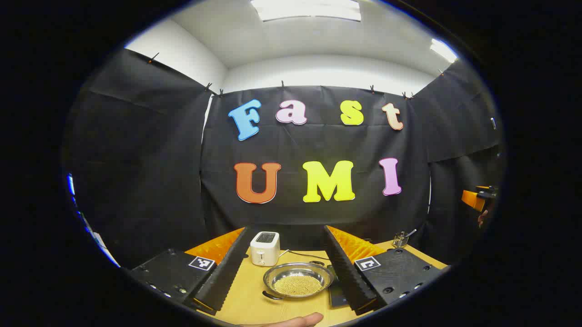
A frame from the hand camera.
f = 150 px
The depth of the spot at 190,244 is 67 centimetres.
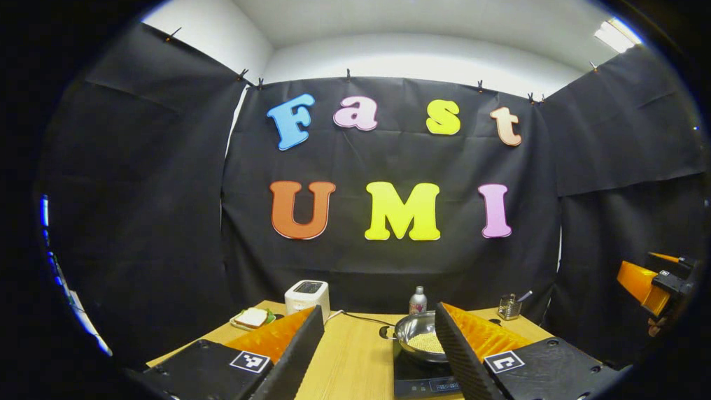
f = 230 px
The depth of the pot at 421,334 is 49 centimetres.
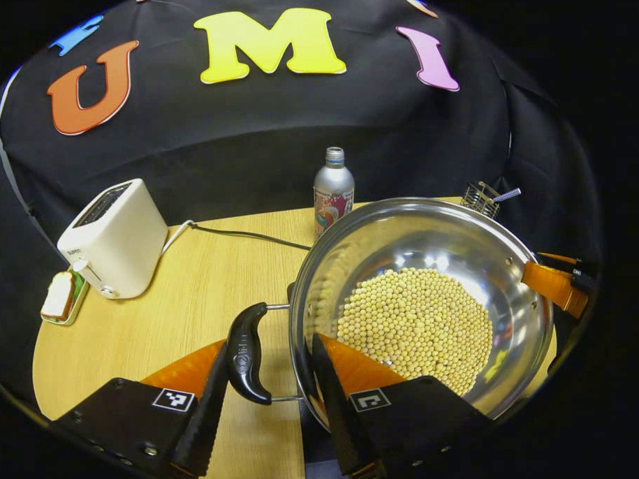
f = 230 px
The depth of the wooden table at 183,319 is 26 centimetres.
